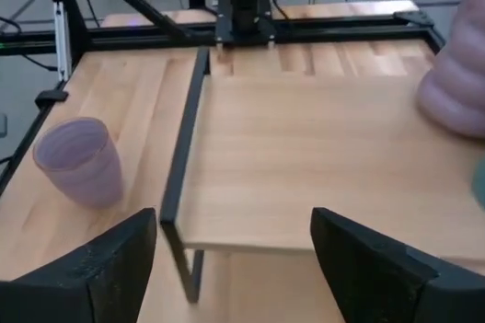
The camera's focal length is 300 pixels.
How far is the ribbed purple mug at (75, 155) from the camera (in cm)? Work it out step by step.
Real size ~ 11.9 cm
Endpoints: (61, 124), (99, 208)
Size in the image = sqrt((99 - 61)**2 + (208 - 124)**2) = 92 px
Depth = focal length * real size / size in the image = 300 * 11.9 / 92 = 38.8 cm
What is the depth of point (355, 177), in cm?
23.4
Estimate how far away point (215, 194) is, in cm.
23.7
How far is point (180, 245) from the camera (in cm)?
20.9
